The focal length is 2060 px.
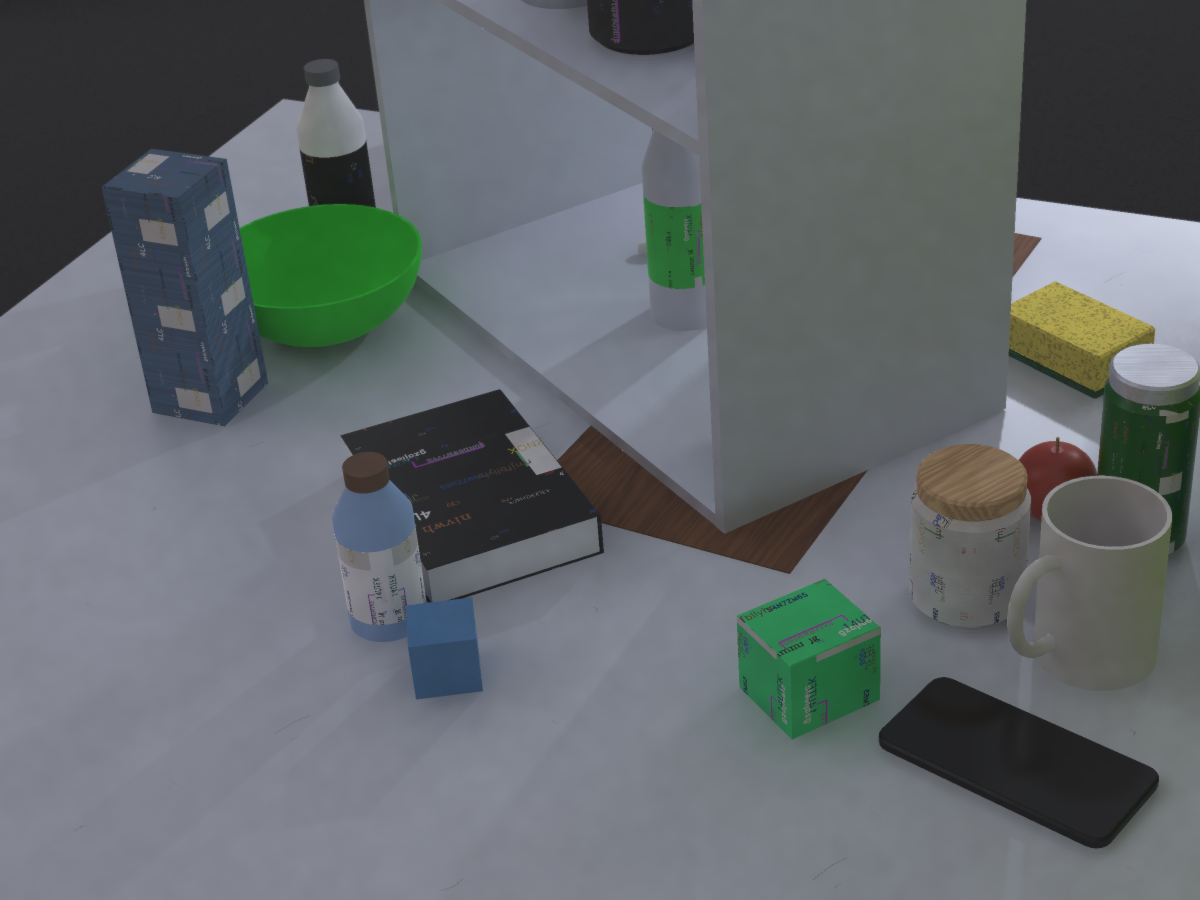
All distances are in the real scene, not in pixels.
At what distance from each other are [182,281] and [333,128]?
0.275m

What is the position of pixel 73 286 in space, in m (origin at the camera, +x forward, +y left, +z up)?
(1.874, 0.479, 0.149)

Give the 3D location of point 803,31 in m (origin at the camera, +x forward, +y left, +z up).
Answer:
(1.320, -0.130, 0.268)

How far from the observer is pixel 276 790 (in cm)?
129.9

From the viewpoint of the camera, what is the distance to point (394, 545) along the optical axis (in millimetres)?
1375

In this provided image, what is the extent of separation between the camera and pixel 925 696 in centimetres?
131.9

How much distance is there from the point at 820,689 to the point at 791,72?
396 mm

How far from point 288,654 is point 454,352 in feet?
1.311

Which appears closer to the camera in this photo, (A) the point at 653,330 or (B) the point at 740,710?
(B) the point at 740,710

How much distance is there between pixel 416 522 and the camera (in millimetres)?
1471

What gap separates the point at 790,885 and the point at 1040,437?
1.651 ft

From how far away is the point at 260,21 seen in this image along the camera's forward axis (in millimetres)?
4671

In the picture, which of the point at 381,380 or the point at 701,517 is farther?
the point at 381,380

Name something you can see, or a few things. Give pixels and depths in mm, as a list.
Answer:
- box (809, 658): 1277 mm

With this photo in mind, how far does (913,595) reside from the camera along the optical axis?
140.0 centimetres

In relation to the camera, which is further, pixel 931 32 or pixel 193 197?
pixel 193 197

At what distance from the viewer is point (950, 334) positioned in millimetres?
1527

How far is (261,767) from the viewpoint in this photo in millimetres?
1318
